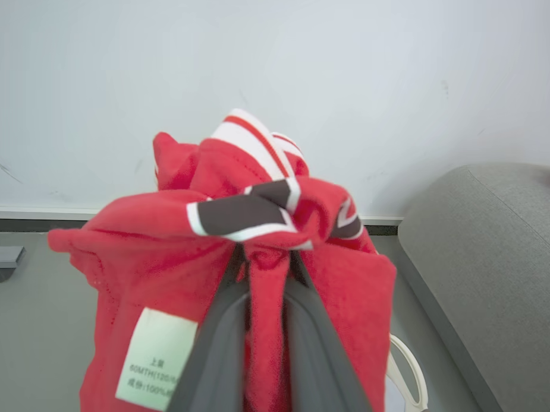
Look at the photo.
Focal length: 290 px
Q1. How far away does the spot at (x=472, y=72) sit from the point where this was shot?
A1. 628 mm

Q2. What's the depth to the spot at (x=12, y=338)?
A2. 470 mm

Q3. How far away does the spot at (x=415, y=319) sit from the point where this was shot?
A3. 683 mm

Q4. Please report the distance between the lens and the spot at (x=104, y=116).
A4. 535 mm

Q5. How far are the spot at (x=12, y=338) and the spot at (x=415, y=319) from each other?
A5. 835 mm

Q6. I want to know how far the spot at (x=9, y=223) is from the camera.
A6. 622 mm

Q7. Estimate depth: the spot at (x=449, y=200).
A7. 604 mm

